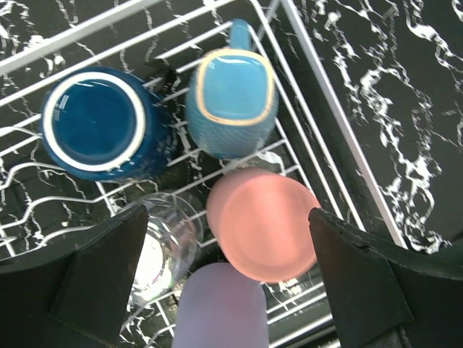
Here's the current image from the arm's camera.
**Question:** To avoid a collision with the blue cup @ 106,128, should the gripper sidestep left or right?
**Answer:** right

**Question:** Find the blue cup @ 106,128 in the image. Is the pink cup @ 257,208 to the right or left of it?
**Answer:** right

**Question:** Advancing 3.8 inches: do the gripper fingertips stop short of the blue cup @ 106,128? (yes/no)
**Answer:** no

**Question:** in the photo, does the blue cup @ 106,128 have to go down or up to get to the pink cup @ 257,208?
**Answer:** down

